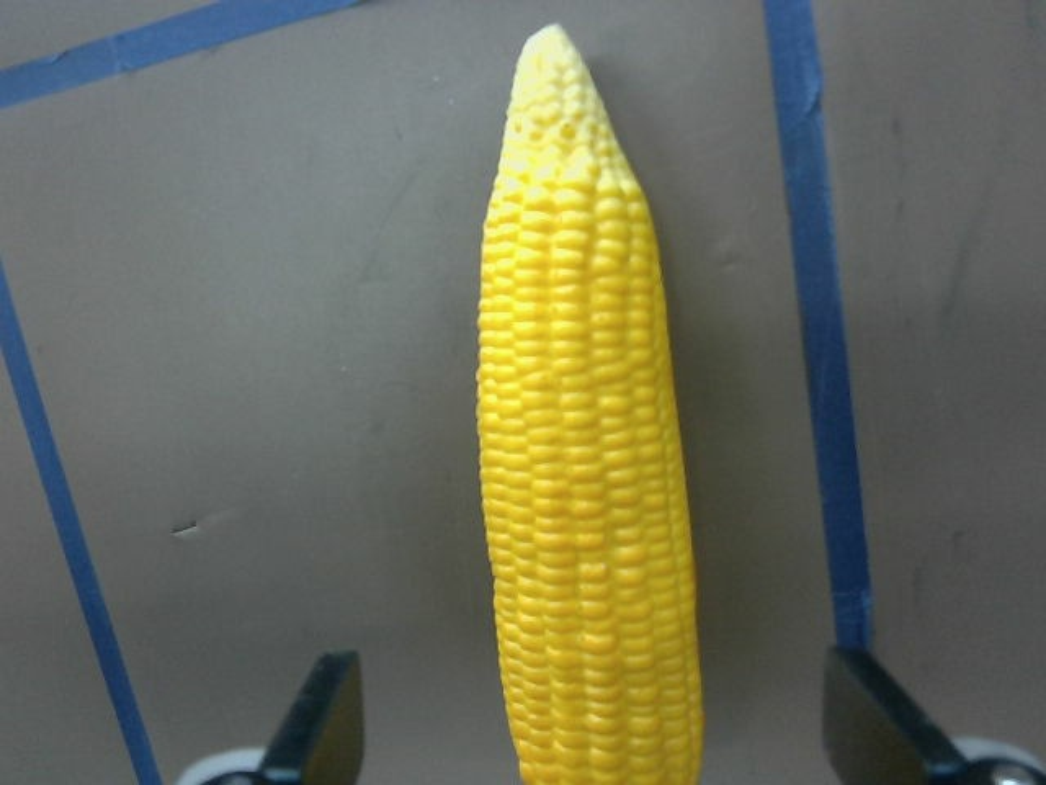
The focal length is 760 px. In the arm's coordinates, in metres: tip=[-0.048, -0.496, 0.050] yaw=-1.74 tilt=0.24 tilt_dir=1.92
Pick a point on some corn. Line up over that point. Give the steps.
Corn: at (585, 515)
Spot straight below the gripper: (587, 659)
Gap right in the picture ≈ 0.000 m
Gap up in the picture ≈ 0.032 m
Picture right, in the arm's axes = (cos(yaw), sin(yaw)) = (cos(-1.74), sin(-1.74)) = (-0.168, -0.986)
Picture up, in the arm's axes = (-sin(yaw), cos(yaw)) = (0.986, -0.168)
Move = gap right × picture right + gap up × picture up = 0.000 × (-0.168, -0.986) + 0.032 × (0.986, -0.168) = (0.032, -0.005) m
New position = tip + move = (-0.048, -0.496) + (0.032, -0.005) = (-0.016, -0.501) m
Length of the move = √(0.032² + (-0.005)²) = 0.032 m
Already lined up (within 0.02 m)? 0.032 ≥ 0.02, so no
